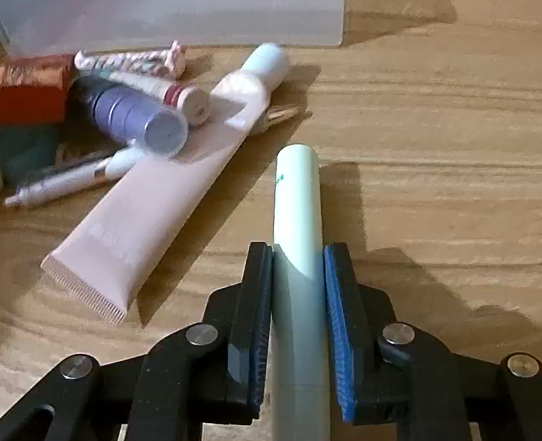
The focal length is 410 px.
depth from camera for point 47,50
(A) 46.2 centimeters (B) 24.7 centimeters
(B) 24.7 centimeters
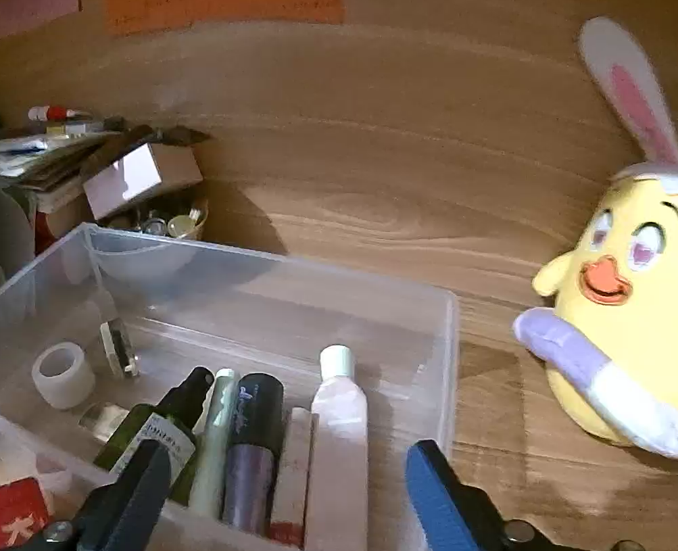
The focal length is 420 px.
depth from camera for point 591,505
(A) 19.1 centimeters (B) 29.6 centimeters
(A) 19.1 centimeters
